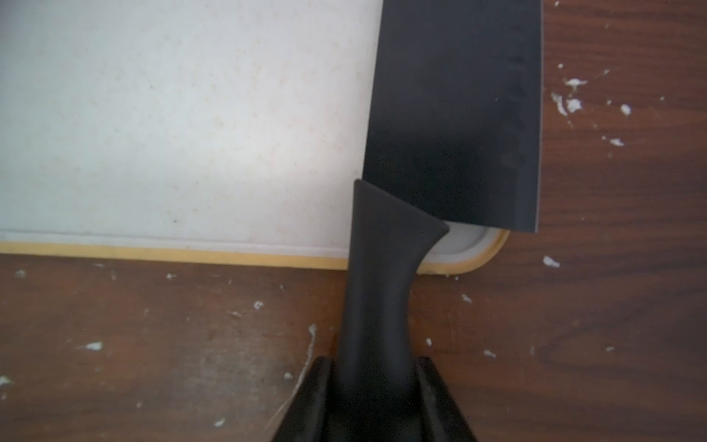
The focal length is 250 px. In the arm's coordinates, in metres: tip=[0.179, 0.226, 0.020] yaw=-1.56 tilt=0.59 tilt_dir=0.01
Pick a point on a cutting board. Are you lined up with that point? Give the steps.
Cutting board: at (185, 115)
Going straight down, the gripper lands at: (362, 354)
Error right in the picture ≈ -0.078 m
Error up in the picture ≈ 0.094 m
Picture right, in the arm's axes = (cos(yaw), sin(yaw)) = (cos(-1.56), sin(-1.56)) = (0.011, -1.000)
Picture up, in the arm's axes = (-sin(yaw), cos(yaw)) = (1.000, 0.011)
Move = error right * picture right + error up * picture up = -0.078 * (0.011, -1.000) + 0.094 * (1.000, 0.011) = (0.093, 0.079) m
New position = tip + move = (0.179, 0.226) + (0.093, 0.079) = (0.272, 0.305) m
Distance to move = sqrt(0.093^2 + 0.079^2) = 0.122 m
Lined up (within 0.02 m)? 0.122 >= 0.02, so no
